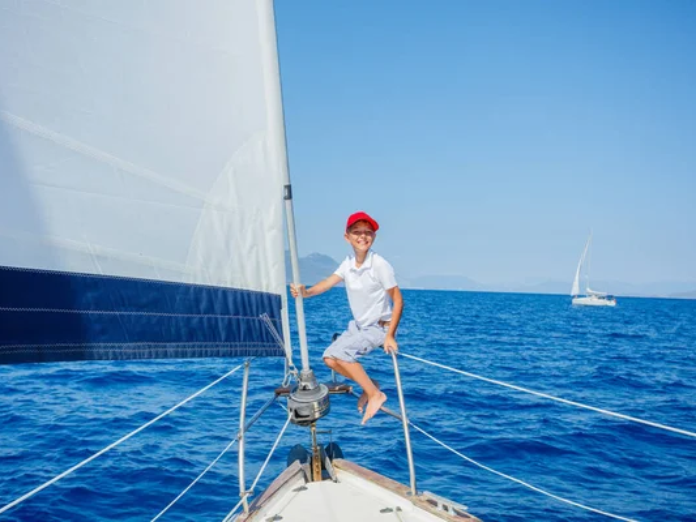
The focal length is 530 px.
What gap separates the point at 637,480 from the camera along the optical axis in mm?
6465

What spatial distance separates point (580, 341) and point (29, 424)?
2095 centimetres

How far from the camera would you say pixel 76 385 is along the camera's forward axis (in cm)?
991

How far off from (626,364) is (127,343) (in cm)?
1625

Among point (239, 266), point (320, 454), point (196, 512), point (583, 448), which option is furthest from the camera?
point (583, 448)

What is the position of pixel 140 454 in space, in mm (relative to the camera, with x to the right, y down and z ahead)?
(-2501, 2334, 6382)

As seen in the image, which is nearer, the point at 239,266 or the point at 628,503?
the point at 239,266

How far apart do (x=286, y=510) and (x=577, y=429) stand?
673 centimetres

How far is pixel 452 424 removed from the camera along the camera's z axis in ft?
27.0

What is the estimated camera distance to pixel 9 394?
9.07 meters

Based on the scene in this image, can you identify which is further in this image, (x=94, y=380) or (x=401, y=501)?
(x=94, y=380)

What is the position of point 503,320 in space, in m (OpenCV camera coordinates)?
(9.94, 3.80, 34.44)

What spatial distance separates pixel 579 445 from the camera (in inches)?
299

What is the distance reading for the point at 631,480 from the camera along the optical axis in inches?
254

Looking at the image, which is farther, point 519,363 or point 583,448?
point 519,363

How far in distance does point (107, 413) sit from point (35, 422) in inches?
37.3

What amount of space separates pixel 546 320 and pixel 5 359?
127 feet

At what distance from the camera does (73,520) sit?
478 centimetres

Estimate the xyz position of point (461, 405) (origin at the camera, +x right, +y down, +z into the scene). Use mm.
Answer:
(2008, 2554, 9505)

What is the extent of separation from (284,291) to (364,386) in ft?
3.16

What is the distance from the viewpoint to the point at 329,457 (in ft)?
12.3

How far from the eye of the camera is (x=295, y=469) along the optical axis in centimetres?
358

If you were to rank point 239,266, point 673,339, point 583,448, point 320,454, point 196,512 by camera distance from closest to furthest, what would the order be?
point 239,266 → point 320,454 → point 196,512 → point 583,448 → point 673,339
